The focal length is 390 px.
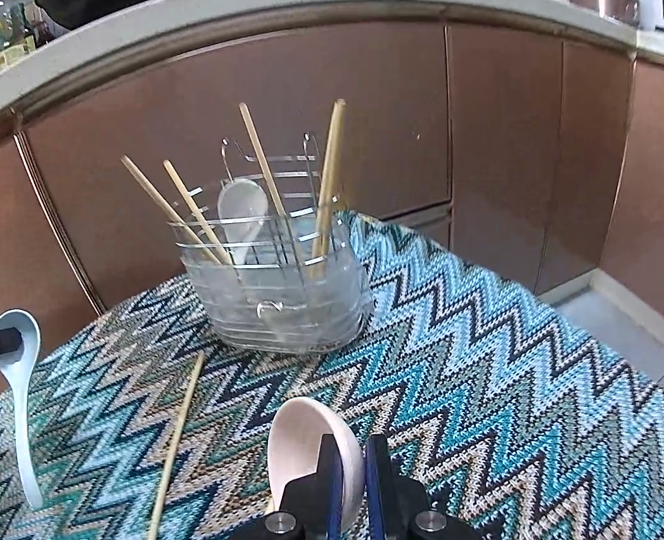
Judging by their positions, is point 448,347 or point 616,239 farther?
point 616,239

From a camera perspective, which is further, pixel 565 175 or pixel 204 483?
pixel 565 175

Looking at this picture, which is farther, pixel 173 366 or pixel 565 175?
pixel 565 175

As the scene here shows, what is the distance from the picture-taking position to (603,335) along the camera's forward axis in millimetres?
877

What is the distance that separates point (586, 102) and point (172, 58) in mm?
764

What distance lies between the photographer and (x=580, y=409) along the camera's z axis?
236 mm

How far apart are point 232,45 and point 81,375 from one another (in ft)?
1.313

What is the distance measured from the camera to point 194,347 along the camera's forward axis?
354mm

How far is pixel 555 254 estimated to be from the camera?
85.2 centimetres

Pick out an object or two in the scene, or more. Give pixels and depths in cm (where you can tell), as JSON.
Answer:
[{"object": "cream soup spoon", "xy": [308, 445]}, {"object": "wire rack", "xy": [282, 286]}, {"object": "white spoon", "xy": [241, 210], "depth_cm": 31.7}, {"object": "teal zigzag cloth", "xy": [517, 414], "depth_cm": 24.4}]

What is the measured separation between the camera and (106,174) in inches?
15.79

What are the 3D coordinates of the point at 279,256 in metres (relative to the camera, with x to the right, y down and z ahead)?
(-0.036, -0.010, 0.268)

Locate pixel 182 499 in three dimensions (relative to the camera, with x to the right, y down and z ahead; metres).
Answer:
(-0.108, 0.153, 0.222)

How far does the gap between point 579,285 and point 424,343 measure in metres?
0.925

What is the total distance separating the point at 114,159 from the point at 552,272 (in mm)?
955

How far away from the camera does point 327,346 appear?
0.317 m

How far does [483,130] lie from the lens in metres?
0.592

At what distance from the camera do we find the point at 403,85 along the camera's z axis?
50.3 cm
